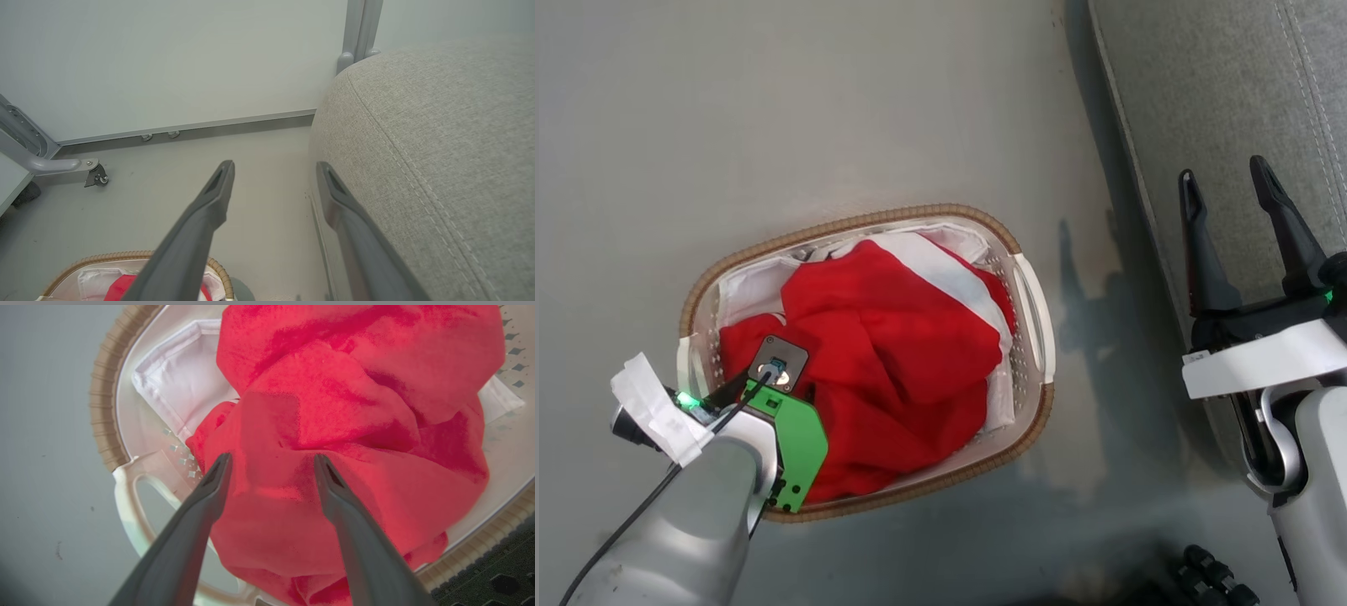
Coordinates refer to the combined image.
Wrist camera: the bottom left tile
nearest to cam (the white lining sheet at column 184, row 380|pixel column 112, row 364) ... pixel column 112, row 364
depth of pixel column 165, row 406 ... 161 mm
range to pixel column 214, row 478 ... 93 mm
